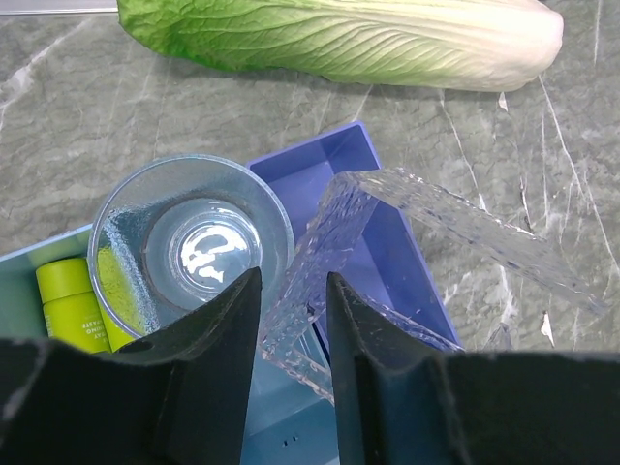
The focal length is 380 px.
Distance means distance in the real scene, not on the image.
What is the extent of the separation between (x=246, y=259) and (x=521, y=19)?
241mm

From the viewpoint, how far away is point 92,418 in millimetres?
44

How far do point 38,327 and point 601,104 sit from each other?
0.476 metres

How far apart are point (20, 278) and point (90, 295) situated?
0.123 feet

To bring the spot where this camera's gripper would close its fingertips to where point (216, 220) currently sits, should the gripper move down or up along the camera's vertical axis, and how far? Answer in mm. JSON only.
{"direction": "up", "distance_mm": 25}

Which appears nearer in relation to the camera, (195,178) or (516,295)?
(195,178)

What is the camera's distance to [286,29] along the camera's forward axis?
227 mm

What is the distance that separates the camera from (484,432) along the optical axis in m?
0.030

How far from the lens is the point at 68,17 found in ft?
0.870

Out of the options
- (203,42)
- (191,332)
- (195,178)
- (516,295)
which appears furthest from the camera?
(516,295)

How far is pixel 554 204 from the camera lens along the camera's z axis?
12.80 inches

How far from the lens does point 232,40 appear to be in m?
0.232

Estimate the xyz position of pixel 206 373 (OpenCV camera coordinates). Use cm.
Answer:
(-2.1, 2.8, 7.7)

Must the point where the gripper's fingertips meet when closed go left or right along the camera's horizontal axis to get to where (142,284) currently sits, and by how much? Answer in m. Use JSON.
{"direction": "left", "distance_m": 0.076}

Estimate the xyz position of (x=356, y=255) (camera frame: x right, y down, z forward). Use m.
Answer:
(0.035, 0.015, 0.285)

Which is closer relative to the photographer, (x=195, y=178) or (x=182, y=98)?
(x=195, y=178)

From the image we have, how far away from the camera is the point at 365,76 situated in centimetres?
26.4

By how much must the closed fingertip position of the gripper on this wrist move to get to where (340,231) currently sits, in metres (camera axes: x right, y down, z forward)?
(0.020, -0.019, 0.024)

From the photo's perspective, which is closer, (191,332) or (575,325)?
(191,332)

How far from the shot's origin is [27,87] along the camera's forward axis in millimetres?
256

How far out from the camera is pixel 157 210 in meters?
0.194

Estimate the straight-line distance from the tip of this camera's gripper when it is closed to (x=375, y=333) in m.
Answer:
0.067

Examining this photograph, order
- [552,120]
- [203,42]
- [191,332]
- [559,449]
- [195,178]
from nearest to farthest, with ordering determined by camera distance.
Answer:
1. [559,449]
2. [191,332]
3. [195,178]
4. [203,42]
5. [552,120]

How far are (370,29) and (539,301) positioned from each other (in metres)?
0.253

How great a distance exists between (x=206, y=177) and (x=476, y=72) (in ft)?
0.682

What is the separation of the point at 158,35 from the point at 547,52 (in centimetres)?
26.1

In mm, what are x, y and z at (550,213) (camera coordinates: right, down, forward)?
(209, -18, 324)
